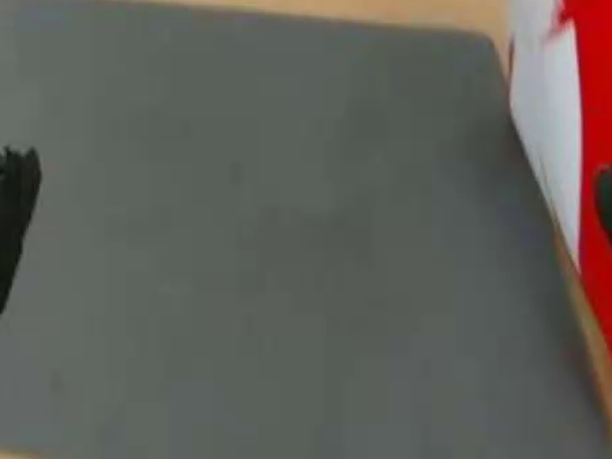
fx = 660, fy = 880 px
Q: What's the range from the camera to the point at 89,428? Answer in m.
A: 0.249
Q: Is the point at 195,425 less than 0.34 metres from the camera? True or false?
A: true
